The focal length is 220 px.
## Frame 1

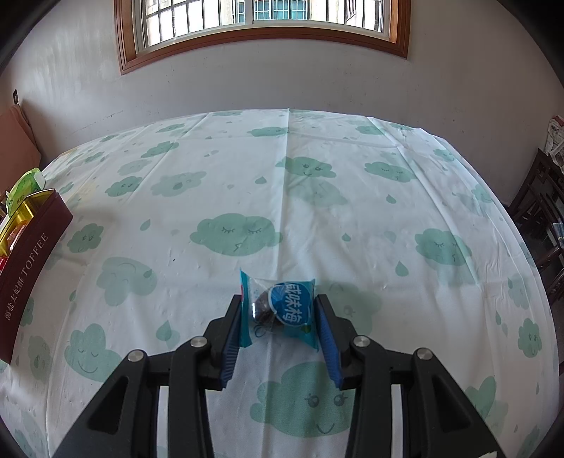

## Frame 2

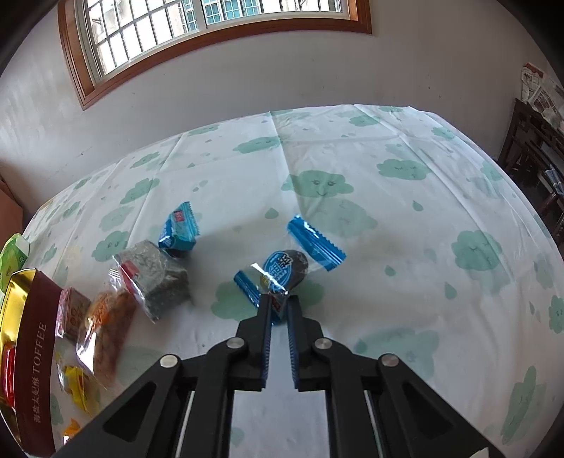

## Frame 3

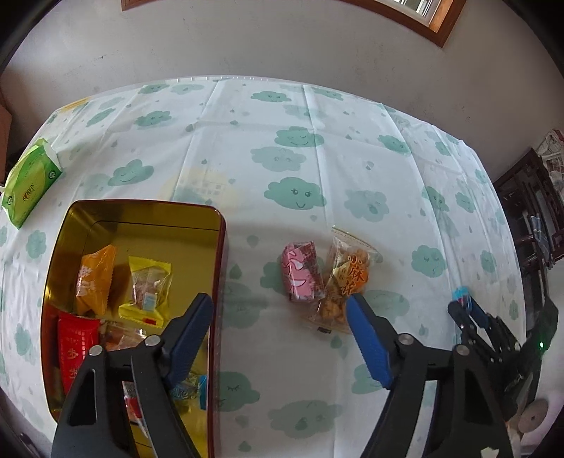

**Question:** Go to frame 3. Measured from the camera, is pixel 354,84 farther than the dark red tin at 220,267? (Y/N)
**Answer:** Y

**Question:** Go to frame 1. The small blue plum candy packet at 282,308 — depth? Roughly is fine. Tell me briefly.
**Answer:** Maybe 10 cm.

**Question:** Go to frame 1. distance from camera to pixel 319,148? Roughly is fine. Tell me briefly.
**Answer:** 26 cm, roughly.

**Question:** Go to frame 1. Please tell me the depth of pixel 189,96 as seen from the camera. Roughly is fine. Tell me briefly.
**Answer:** 89 cm, roughly.

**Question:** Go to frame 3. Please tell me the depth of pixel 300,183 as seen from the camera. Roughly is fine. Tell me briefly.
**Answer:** It's 25 cm away.

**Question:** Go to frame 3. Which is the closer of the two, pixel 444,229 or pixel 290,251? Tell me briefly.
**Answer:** Should be pixel 290,251.

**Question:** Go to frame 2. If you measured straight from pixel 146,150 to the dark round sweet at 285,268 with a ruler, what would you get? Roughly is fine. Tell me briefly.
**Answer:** About 42 cm, straight-line.

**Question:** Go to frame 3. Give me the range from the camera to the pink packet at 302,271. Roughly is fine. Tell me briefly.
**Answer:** It's roughly 17 cm from the lens.

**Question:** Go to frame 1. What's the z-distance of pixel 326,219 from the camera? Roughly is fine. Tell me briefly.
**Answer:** Somewhere near 18 cm.

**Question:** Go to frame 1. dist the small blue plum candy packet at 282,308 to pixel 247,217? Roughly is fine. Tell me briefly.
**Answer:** 10 cm

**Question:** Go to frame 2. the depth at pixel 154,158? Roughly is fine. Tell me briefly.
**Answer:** About 32 cm from the camera.

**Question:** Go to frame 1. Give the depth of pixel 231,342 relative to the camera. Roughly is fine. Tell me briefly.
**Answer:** About 8 cm from the camera.

